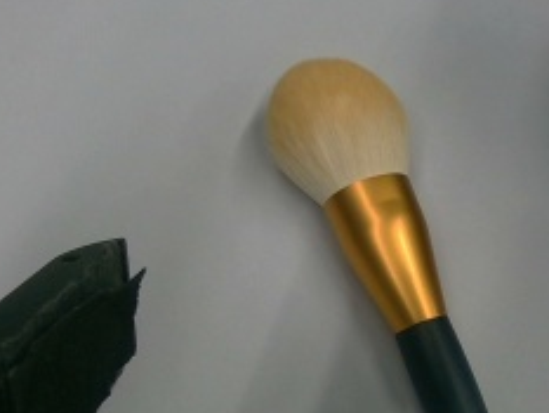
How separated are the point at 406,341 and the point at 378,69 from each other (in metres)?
0.114

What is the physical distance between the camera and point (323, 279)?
163mm

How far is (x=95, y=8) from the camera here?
0.723ft

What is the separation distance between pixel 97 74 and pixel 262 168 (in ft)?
0.252

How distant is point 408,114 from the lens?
0.639ft

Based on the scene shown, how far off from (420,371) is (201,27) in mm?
160

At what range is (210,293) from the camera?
160 mm

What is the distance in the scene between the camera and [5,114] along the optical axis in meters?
0.194

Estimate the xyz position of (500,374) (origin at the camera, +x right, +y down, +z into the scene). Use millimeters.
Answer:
(69, 51, 148)

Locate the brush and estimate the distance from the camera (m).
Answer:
(342, 133), 0.152 m

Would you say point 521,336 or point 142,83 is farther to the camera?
point 142,83

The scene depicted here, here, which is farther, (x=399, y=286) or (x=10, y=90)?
(x=10, y=90)

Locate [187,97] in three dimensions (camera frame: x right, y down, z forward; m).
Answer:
(-0.033, -0.041, 0.198)

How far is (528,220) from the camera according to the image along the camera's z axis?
0.173 metres

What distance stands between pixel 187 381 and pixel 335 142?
82 millimetres

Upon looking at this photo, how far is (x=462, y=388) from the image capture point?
0.426ft

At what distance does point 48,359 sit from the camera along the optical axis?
2.71 inches

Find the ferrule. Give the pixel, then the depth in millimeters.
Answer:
[387, 248], 145 millimeters

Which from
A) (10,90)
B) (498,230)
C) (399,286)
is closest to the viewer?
(399,286)
